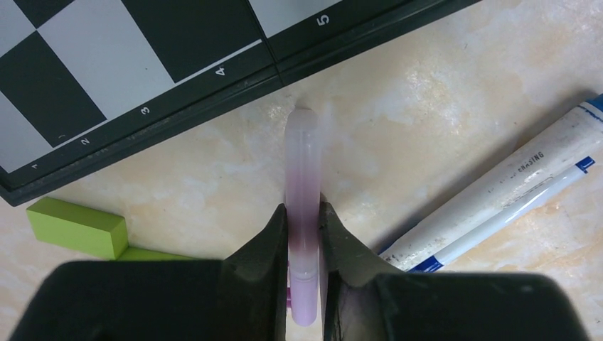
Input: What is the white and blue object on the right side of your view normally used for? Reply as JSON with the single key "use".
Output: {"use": "writing or drawing"}
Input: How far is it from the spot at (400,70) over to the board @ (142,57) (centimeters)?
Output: 9.1 centimeters.
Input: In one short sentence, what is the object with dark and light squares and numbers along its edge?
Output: It is a checkered game board, like a chessboard.
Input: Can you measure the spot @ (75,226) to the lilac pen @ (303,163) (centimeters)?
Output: 14.4 centimeters.
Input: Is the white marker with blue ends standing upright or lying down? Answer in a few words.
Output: Lying down.
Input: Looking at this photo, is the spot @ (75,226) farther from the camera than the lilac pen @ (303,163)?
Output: Yes.
